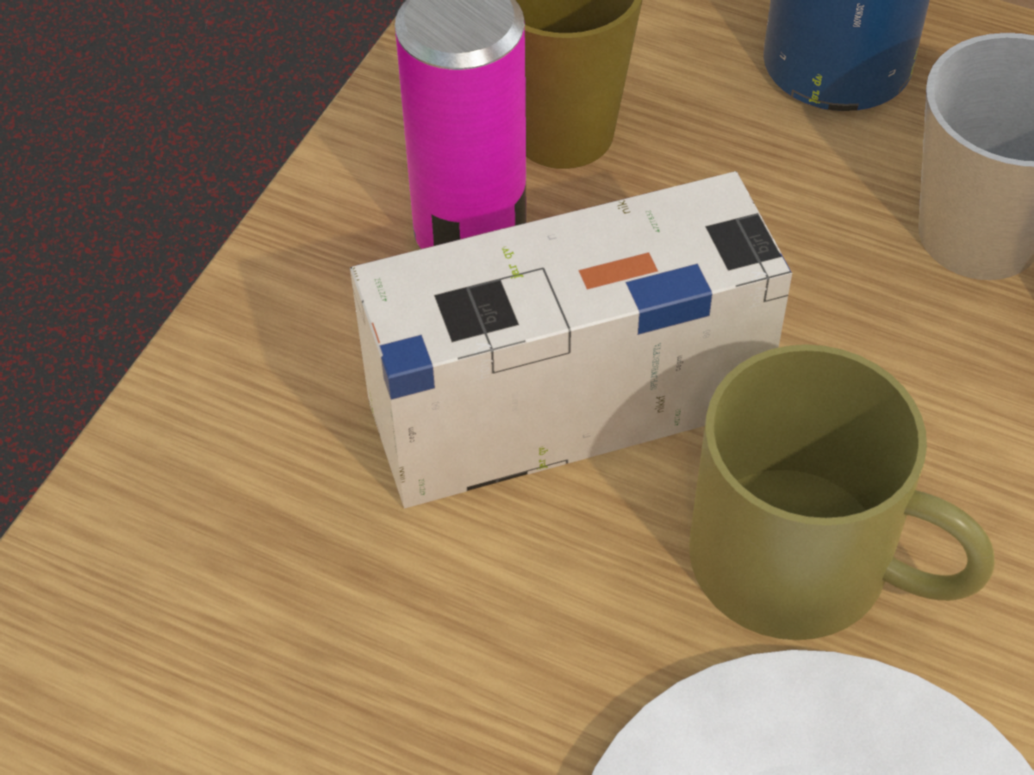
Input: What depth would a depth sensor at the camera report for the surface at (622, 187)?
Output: Approximately 81.6 cm.
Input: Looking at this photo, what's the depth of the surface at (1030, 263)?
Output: Approximately 77.9 cm.
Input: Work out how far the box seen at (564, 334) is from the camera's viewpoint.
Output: Approximately 64.8 cm.
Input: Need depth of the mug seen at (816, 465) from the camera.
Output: Approximately 70.6 cm.
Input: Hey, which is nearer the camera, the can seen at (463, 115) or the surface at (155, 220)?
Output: The can seen at (463, 115).
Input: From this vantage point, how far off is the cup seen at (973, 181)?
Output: Approximately 72.2 cm.
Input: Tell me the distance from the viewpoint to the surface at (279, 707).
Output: Approximately 65.7 cm.
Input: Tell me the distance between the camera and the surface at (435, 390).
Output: Approximately 65.0 cm.
